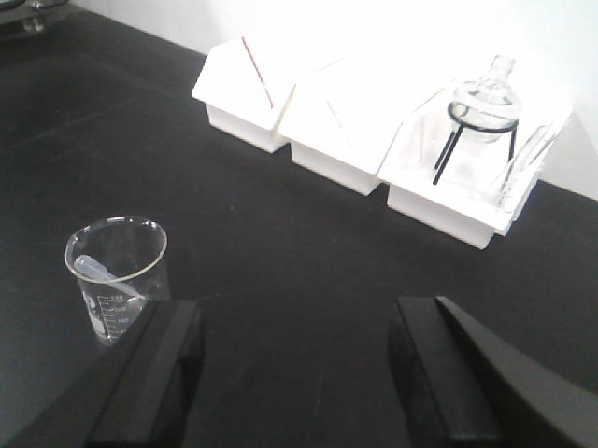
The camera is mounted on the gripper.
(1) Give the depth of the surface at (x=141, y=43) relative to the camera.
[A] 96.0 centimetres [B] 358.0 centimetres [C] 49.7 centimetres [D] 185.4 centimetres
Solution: [A]
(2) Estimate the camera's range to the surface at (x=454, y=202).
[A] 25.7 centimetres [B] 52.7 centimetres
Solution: [B]
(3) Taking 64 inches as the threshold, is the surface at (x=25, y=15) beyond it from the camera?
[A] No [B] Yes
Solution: [A]
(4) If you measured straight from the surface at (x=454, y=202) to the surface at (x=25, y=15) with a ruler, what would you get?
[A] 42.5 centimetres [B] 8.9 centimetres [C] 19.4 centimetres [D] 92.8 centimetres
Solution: [D]
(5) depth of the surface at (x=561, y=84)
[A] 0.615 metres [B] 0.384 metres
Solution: [A]
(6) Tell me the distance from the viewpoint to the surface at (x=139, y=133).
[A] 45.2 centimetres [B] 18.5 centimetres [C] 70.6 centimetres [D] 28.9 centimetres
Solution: [C]
